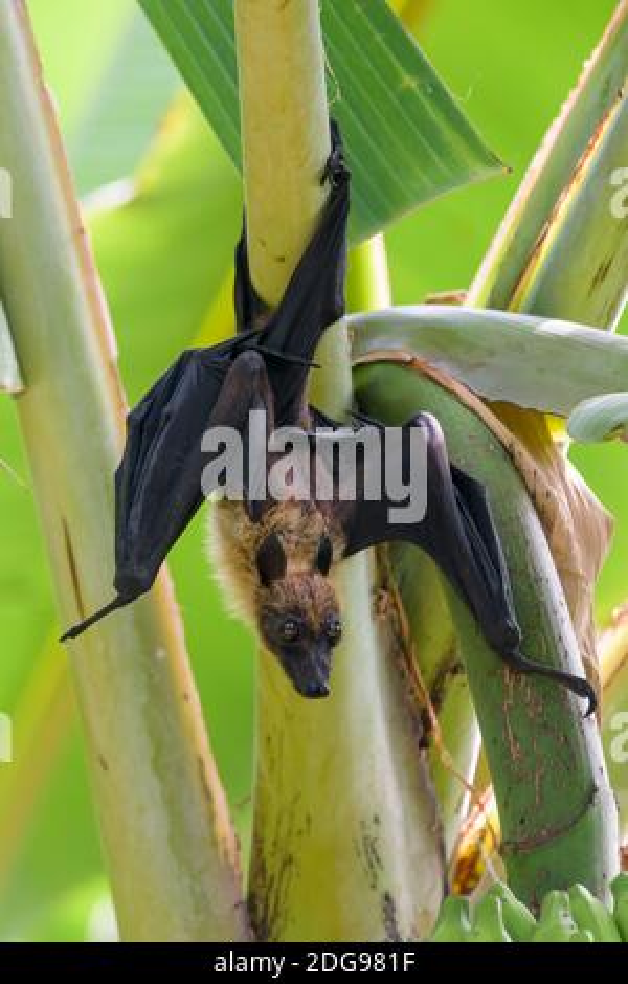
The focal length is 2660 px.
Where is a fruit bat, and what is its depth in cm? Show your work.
Location: (310, 526)
Edge pixels: (202, 350), (591, 710)
Size in the image = √((591 − 202)² + (710 − 350)²) = 530 px
Physical size ≈ 25.5 cm
Depth = focal length × physical size / size in the image = 2660 × 25.5 / 530 = 128.0 cm
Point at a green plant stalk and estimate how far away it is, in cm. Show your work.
Location: (505, 700)
Edge pixels: (425, 377), (601, 897)
Size in the image = √((601 − 425)² + (897 − 377)²) = 549 px
Physical size ≈ 24.9 cm
Depth = focal length × physical size / size in the image = 2660 × 24.9 / 549 = 120.6 cm
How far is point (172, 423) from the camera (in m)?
1.300
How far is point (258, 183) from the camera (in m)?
1.174
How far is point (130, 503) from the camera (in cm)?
128.1
